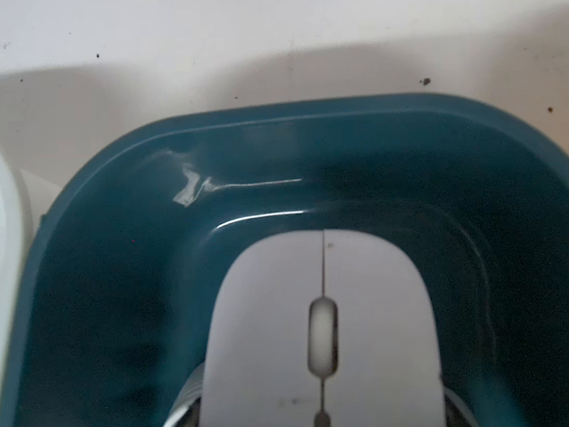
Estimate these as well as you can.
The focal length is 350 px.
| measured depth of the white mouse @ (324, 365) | 3.0 in |
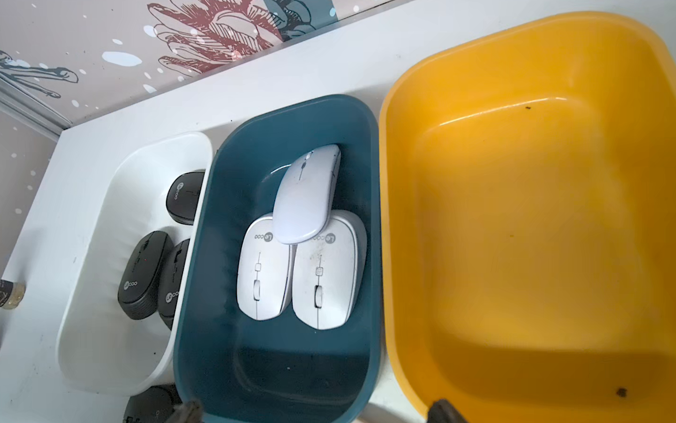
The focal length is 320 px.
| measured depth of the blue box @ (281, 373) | 10.3 in |
